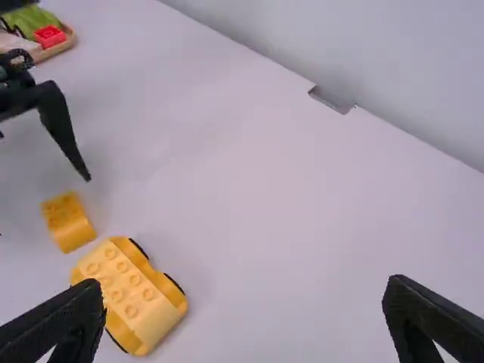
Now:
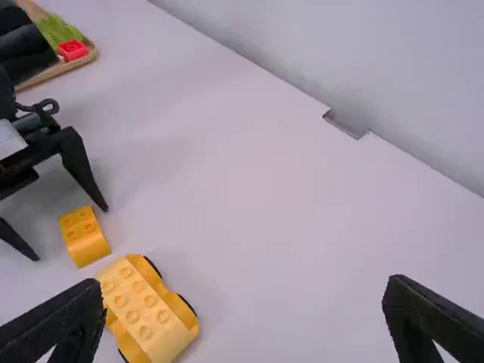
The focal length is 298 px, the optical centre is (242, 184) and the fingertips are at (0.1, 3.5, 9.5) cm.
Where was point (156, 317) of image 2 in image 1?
[142, 296]
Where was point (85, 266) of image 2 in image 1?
[70, 251]
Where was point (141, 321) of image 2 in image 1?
[126, 300]
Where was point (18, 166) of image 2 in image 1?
out of view
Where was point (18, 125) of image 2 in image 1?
out of view
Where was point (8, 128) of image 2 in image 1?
out of view
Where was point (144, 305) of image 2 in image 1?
[130, 285]
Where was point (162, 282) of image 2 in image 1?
[148, 262]
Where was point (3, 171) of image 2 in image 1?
out of view
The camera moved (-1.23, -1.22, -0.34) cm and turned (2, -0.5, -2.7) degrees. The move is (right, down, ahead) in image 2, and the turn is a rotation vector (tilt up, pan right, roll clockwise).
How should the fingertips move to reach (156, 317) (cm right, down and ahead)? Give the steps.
Match in image 1: (142, 296)
Lens distortion: small
With the camera's turn undone = (142, 296) rotated by (-2, 0.5, 2.7) degrees = (138, 303)
Disparity in x = 138 − 156 = -18 px
Pixels from centre = 138 − 242 = -104 px
Depth = (focal length × move right − pixels from centre × move ahead) ÷ disparity = (298 × (-1.23) − (-104) × (-0.34)) ÷ (-18) = (-366.54 − 35.36) ÷ (-18) = -401.9 ÷ (-18) = 22.3 cm
Right of the camera ≈ -6.6 cm
Down from the camera ≈ 10.0 cm
From the fingertips = (right, down, depth) − fingertips = (-6.6, 10.0, 22.3) − (0.1, 3.5, 9.5) = (-6.7, 6.5, 12.8) cm
Would closing now pinch that exact spot? no
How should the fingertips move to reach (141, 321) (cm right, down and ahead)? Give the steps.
Match in image 1: (126, 300)
Lens distortion: small
With the camera's turn undone = (126, 300) rotated by (-2, 0.5, 2.7) degrees = (122, 306)
Disparity in x = 122 − 141 = -19 px
Pixels from centre = 122 − 242 = -120 px
Depth = (focal length × move right − pixels from centre × move ahead) ÷ disparity = (298 × (-1.23) − (-120) × (-0.34)) ÷ (-19) = (-366.54 − 40.8) ÷ (-19) = -407.34 ÷ (-19) = 21.4 cm
Right of the camera ≈ -7.4 cm
Down from the camera ≈ 10.0 cm
From the fingertips = (right, down, depth) − fingertips = (-7.4, 10.0, 21.4) − (0.1, 3.5, 9.5) = (-7.5, 6.5, 11.9) cm
Would closing now pinch that exact spot? no
